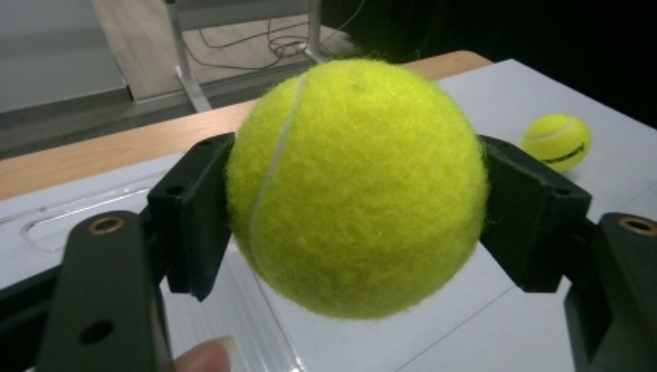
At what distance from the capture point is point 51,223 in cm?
29.4

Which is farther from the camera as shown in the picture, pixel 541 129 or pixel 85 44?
pixel 85 44

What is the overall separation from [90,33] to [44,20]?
150 millimetres

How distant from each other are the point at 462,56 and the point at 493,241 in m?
0.681

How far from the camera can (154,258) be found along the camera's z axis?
74 millimetres

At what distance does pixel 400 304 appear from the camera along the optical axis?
0.088 metres

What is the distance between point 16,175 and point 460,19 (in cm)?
160.7

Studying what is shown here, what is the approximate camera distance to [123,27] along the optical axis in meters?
2.257

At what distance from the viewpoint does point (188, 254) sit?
0.078 m

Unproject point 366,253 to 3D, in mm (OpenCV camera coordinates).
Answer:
(9, 16, 78)

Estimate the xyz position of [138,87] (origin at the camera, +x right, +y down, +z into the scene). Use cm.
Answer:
(-98.1, -51.0, 172.7)

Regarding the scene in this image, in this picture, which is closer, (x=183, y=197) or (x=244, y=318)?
(x=183, y=197)

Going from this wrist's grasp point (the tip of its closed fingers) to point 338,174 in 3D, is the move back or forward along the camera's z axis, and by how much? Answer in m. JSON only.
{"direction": "back", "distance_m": 0.031}

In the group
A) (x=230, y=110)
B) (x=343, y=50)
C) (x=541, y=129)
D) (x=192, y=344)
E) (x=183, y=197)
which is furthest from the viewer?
(x=343, y=50)

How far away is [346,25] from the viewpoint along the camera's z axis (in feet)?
6.818

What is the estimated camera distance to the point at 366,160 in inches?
3.00

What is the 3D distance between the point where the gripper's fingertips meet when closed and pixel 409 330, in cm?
19.2

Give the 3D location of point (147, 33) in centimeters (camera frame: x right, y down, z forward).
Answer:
(-119.7, -101.4, 221.2)

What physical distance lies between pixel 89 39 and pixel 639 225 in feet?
6.173

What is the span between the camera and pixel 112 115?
155.0cm

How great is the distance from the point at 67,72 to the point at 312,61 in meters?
1.246

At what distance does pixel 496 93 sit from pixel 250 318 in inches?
19.36

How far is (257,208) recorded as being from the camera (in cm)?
8.4

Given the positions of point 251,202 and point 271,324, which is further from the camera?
point 271,324

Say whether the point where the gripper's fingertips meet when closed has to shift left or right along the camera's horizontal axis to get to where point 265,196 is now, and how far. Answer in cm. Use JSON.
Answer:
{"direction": "left", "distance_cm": 2.0}

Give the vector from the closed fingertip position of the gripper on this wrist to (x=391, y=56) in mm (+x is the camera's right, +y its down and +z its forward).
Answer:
(346, -721, 1769)

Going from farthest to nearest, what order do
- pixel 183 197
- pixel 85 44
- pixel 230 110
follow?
pixel 85 44 → pixel 230 110 → pixel 183 197
